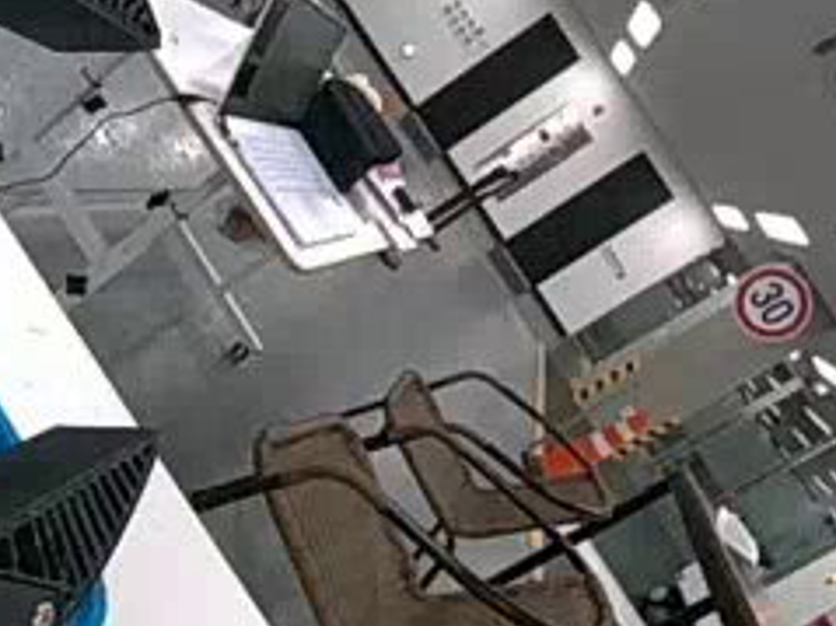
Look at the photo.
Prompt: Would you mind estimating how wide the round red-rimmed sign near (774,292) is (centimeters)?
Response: 46.0 centimeters

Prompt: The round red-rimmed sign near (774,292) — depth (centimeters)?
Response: 459.8 centimeters

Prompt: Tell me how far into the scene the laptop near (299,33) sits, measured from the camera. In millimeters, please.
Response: 1290 millimeters

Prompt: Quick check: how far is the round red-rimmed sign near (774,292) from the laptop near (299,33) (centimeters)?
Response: 410.1 centimeters

